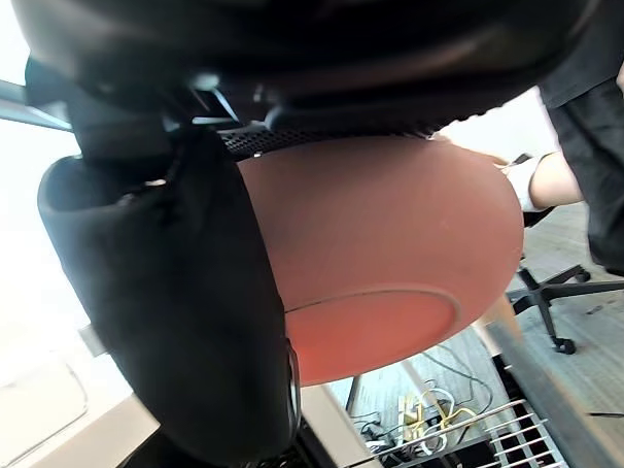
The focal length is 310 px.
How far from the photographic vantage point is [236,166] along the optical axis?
64 mm

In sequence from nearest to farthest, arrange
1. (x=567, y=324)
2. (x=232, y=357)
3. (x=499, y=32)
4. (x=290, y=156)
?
(x=499, y=32) → (x=232, y=357) → (x=290, y=156) → (x=567, y=324)

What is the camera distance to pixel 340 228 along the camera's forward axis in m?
0.076

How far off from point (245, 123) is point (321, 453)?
22.80 inches

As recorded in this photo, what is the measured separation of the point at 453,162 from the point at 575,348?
4.753 feet

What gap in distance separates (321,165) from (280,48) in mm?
35

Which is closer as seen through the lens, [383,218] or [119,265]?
[119,265]

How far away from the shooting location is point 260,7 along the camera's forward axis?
38mm

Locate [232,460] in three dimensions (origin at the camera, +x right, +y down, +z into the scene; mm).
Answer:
(-18, 51, 71)

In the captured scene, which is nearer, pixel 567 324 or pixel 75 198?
pixel 75 198

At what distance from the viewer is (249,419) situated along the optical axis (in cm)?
6.7

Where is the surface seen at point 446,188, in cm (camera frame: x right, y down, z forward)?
(3.2, -1.1, 7.4)

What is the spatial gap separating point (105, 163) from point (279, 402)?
60 mm

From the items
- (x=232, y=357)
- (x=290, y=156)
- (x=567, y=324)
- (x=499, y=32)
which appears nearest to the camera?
(x=499, y=32)

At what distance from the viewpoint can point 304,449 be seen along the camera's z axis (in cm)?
48.3

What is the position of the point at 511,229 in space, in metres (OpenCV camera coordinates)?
(0.055, -0.001, 0.087)

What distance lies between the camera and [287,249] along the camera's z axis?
0.244 ft

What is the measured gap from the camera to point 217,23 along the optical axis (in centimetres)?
4.1

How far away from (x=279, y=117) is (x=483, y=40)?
3.7 cm

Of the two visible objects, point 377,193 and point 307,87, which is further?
point 377,193

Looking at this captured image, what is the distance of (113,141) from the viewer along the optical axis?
1.97 inches

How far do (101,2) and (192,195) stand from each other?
0.088ft

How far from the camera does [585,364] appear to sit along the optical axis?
1.020 m
